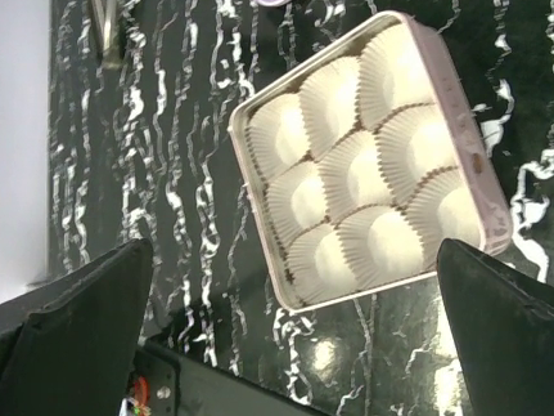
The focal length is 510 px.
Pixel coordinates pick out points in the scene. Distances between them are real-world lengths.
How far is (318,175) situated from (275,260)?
0.082m

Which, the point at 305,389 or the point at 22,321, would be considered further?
the point at 305,389

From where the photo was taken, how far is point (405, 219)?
35.9 cm

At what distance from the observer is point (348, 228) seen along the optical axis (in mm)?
397

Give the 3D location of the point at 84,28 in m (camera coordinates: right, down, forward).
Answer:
(-0.272, -0.252, 0.707)

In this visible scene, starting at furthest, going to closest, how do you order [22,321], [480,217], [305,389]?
[305,389]
[480,217]
[22,321]

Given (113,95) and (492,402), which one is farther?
(113,95)

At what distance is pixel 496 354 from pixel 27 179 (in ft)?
2.853

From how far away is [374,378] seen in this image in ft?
1.402

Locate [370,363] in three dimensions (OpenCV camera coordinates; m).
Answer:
(0.080, 0.131, 0.429)

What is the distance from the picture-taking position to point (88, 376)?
107 mm

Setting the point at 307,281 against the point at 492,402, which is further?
the point at 307,281

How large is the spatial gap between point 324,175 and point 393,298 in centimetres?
11.5

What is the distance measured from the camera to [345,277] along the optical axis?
406mm

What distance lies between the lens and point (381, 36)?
1.200 ft

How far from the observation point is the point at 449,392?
0.384m

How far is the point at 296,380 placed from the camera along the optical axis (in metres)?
0.486

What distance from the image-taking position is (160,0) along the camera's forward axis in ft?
1.938

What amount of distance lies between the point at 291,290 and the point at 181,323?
0.709 feet

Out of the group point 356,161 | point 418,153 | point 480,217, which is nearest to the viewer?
point 480,217

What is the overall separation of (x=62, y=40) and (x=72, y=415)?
76.3 centimetres

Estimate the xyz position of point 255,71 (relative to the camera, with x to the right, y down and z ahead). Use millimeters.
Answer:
(-22, -136, 496)

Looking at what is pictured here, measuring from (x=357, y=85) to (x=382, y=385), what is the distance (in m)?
0.247
